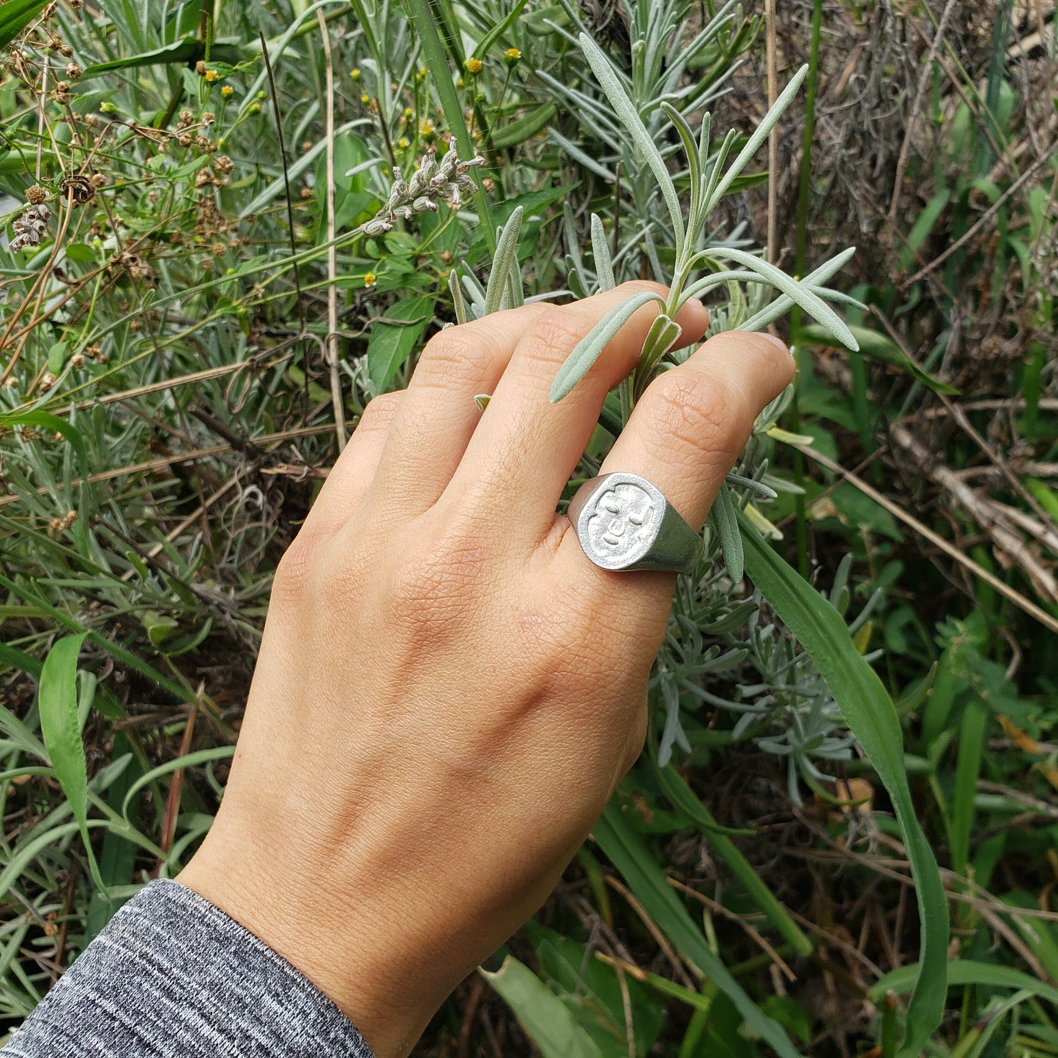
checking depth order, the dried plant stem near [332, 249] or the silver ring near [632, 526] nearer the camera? the silver ring
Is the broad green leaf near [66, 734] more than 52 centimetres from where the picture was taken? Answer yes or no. no
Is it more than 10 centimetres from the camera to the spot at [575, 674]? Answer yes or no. yes
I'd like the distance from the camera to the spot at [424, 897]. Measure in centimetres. 21.0 centimetres
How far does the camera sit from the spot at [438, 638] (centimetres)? 20.8 centimetres
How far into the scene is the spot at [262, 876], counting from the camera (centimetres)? 21.6 centimetres
